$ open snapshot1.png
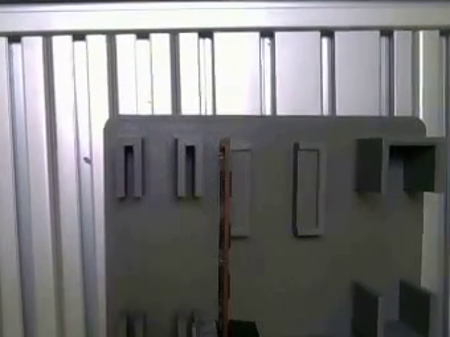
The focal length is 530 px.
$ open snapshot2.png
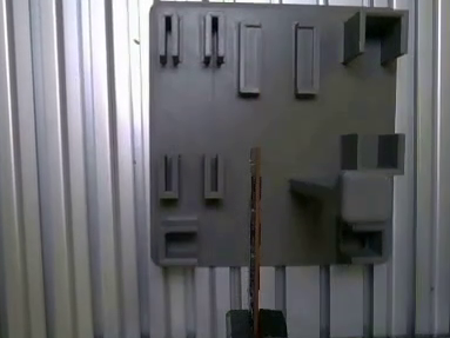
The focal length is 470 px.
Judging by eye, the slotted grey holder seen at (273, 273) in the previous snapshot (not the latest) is 13.3 inches from the camera.
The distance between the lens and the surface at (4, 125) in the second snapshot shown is 14.9 inches.
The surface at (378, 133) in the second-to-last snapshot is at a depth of 13.6 inches.
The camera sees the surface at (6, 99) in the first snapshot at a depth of 12.6 inches.
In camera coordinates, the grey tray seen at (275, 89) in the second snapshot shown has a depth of 15.3 inches.
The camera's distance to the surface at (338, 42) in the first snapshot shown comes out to 13.7 inches.
